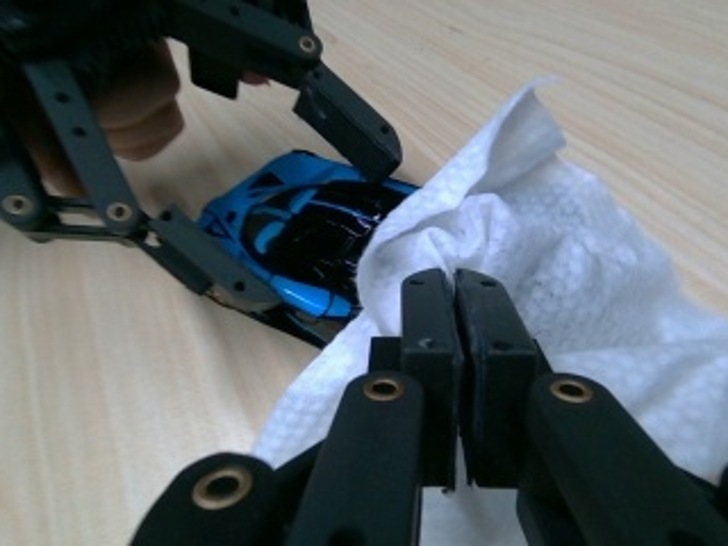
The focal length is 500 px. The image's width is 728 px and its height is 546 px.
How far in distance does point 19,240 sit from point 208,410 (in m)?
0.165

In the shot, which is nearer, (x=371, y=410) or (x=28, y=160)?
(x=371, y=410)

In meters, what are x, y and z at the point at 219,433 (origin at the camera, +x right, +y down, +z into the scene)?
(-0.045, 0.050, 0.158)

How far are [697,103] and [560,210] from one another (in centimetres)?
12.5

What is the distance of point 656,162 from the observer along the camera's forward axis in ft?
0.605

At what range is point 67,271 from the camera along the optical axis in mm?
231

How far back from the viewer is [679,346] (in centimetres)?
10.7

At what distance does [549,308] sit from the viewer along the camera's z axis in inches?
4.54

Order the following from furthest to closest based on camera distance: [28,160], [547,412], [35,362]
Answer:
[35,362]
[28,160]
[547,412]

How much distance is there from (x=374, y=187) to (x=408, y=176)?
0.152 ft

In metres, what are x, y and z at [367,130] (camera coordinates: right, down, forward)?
(0.001, -0.046, 0.161)

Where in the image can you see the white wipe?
(599,296)

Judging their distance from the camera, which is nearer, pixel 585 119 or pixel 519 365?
pixel 519 365

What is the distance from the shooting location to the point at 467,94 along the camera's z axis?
0.246 meters

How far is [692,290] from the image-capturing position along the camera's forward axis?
5.78 inches

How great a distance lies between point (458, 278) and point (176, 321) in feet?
0.435

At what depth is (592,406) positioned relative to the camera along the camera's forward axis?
0.062m

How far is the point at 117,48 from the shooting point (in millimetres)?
155
